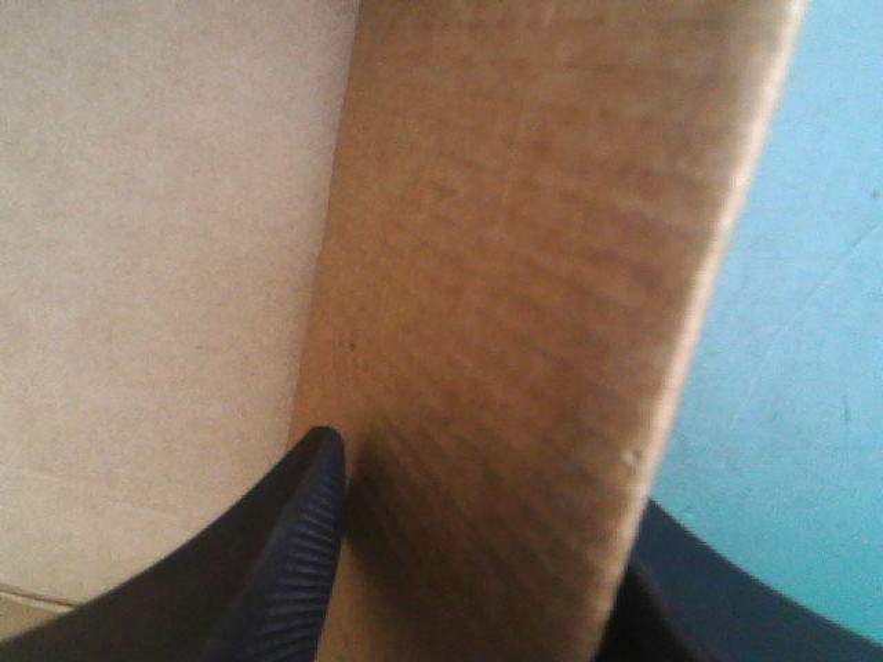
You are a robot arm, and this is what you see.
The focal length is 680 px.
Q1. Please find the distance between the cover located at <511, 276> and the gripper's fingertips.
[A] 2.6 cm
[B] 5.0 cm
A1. [B]

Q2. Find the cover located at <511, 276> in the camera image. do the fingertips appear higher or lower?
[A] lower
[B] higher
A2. [A]

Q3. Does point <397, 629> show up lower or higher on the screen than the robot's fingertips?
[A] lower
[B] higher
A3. [A]

